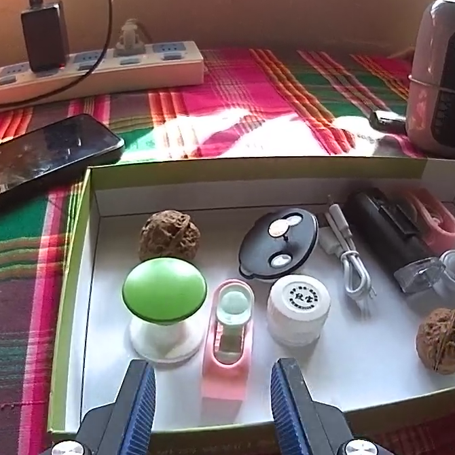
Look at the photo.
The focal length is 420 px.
If a gradient fades the image to black at its bottom edge, which of the dark phone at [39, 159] or the pink clip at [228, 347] would be dimmed more?
the pink clip

Measuring x from the photo's centre, increasing to the left, is the dark phone's horizontal error negative or positive?
positive

Would a gripper starting at the left edge of the image have more or less risk of hitting the dark phone than one at the right edge?
more

If something moved straight from the lens to each object at the same pace, which trip, to the dark phone or the pink clip, would be quicker?
the pink clip

If y increases upward from the bottom of the image, is the y of the pink clip minus the y of the dark phone negative or positive?
negative

